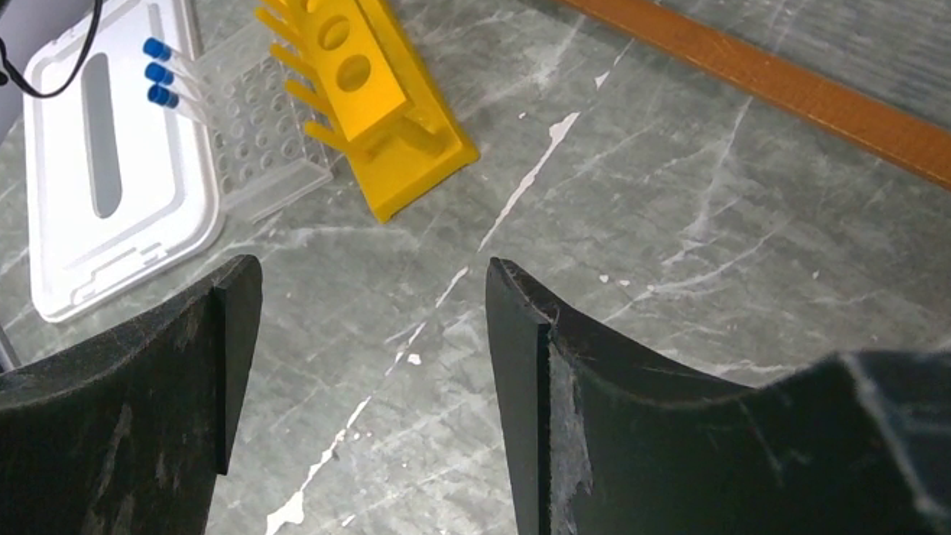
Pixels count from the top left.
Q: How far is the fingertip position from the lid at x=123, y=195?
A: Something like 432 mm.
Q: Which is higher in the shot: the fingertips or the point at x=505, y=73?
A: The point at x=505, y=73 is higher in the shot.
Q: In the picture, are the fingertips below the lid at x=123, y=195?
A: Yes.
